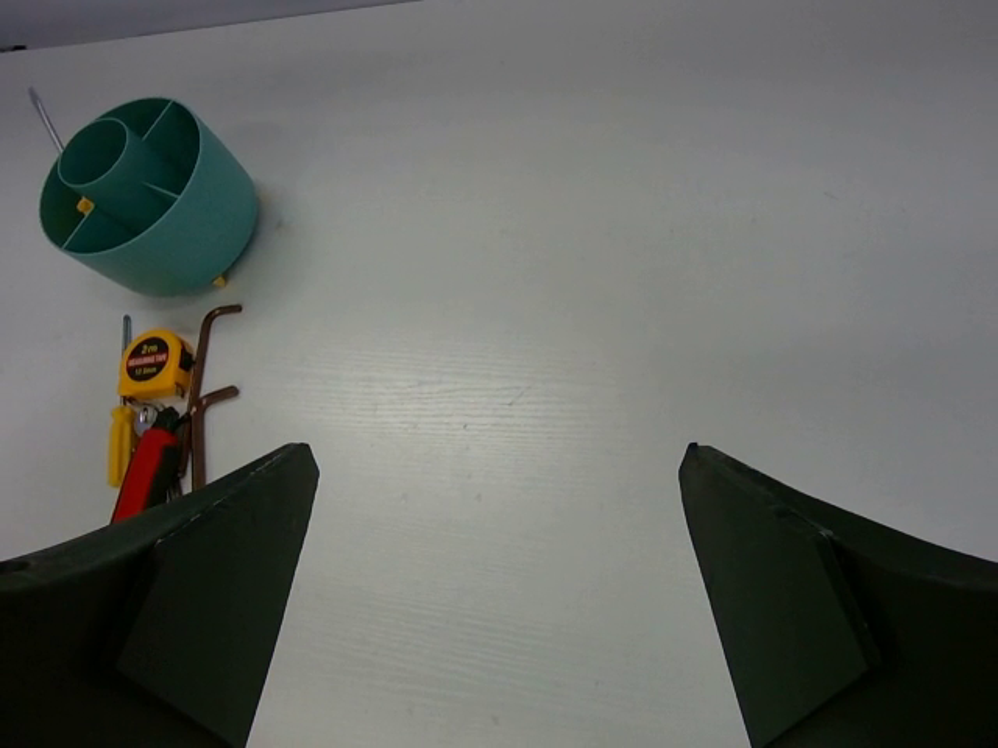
(1) So if the tape measure near x=158, y=362 were to go to where the yellow screwdriver near x=122, y=416 is, what's that move in the camera's left/right, up/down and forward/back?
A. right by 2.8 centimeters, up by 4.4 centimeters, back by 0.2 centimeters B. left by 2.8 centimeters, down by 4.4 centimeters, back by 0.2 centimeters C. left by 2.8 centimeters, up by 4.4 centimeters, back by 0.2 centimeters D. right by 2.8 centimeters, down by 4.4 centimeters, back by 0.2 centimeters
Solution: B.
(2) Is the tape measure less wide than 3.8 centimeters?
A. Yes B. No
Solution: B.
